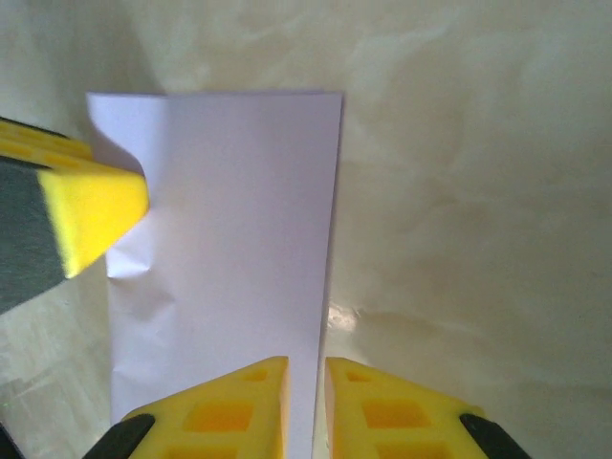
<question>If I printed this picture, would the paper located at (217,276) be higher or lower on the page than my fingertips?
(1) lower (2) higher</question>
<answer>2</answer>
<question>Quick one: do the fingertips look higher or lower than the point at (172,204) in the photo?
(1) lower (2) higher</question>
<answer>1</answer>
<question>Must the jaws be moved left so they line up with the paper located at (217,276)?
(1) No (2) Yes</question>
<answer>2</answer>
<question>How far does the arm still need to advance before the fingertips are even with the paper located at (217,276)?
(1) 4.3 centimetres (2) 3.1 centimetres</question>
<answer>1</answer>
